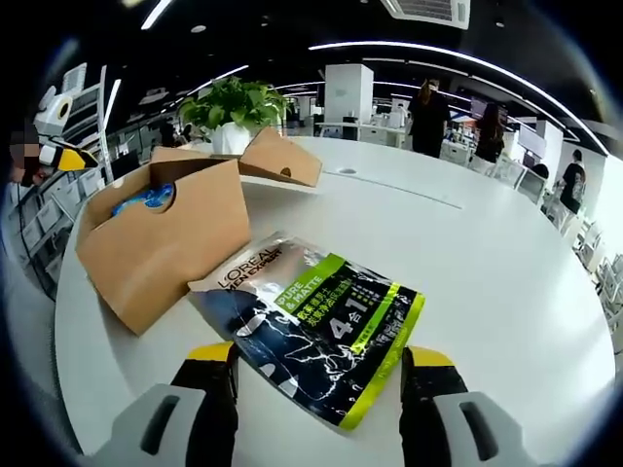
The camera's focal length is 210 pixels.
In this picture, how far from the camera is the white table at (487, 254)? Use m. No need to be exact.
0.20 meters
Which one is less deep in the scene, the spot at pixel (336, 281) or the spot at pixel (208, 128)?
the spot at pixel (336, 281)
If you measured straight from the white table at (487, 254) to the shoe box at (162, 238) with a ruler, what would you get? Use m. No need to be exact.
0.34 meters
